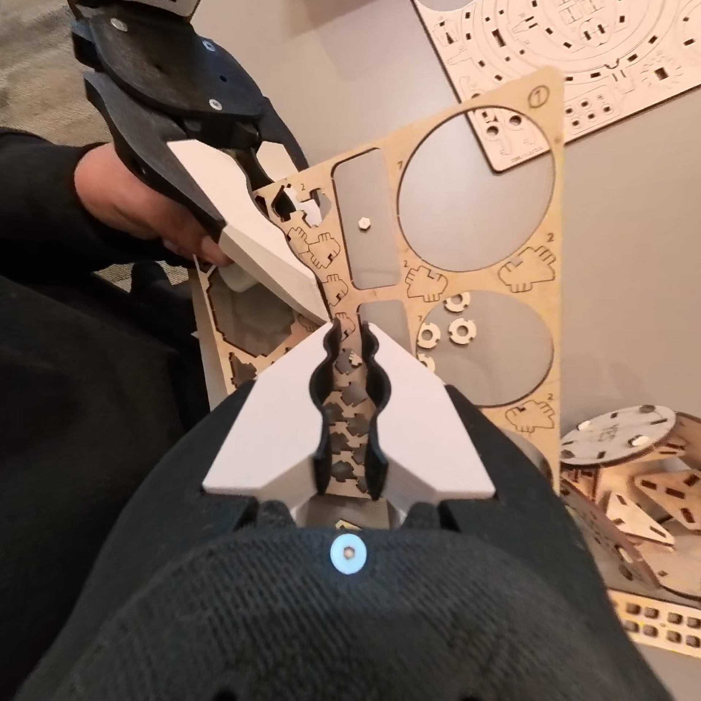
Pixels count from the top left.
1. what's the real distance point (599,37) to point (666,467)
28 centimeters.
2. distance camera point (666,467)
17 centimeters.
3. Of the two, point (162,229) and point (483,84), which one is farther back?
Point (483,84).
